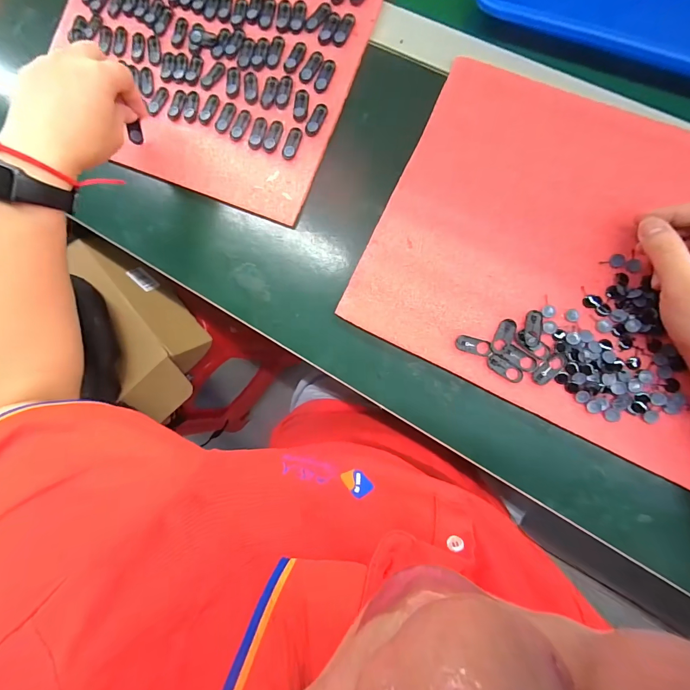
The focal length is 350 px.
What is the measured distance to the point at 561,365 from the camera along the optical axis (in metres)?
0.297

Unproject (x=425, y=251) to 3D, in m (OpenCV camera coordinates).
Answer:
(0.072, -0.084, 0.319)

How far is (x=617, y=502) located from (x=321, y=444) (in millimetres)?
249

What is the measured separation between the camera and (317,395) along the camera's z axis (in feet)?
1.759

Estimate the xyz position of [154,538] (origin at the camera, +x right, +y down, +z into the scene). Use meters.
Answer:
(-0.099, 0.101, 0.183)

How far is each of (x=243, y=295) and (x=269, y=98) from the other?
0.198 m

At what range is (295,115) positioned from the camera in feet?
1.139

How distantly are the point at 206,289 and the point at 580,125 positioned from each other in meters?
0.384

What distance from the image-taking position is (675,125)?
0.297 meters

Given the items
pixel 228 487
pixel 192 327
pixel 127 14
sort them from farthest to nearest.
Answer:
pixel 192 327 > pixel 127 14 > pixel 228 487

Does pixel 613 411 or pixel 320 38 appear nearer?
pixel 613 411

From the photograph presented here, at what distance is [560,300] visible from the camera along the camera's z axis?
301 millimetres

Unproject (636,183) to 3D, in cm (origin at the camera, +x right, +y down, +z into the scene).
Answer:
(25.2, -14.0, 30.4)

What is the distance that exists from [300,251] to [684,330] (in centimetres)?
31.0

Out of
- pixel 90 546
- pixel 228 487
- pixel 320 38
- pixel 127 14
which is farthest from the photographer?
pixel 127 14

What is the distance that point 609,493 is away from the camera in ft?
0.952

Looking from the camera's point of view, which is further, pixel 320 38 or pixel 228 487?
pixel 320 38

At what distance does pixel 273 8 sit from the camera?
14.03 inches

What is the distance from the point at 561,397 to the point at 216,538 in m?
0.279

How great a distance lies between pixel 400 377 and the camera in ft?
1.074

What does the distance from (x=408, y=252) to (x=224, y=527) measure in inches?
10.12

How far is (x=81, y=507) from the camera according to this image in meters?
0.195
